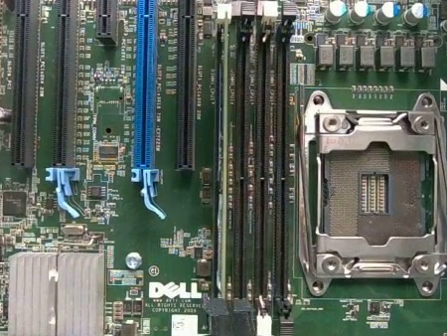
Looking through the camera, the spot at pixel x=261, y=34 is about 19.7 cm away.
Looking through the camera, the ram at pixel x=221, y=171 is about 19.7 cm away.
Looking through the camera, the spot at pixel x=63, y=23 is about 19.1 cm away.
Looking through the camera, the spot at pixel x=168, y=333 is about 19.7 cm away.
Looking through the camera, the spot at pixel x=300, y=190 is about 19.9 cm away.
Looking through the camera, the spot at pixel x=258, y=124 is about 19.9 cm away.
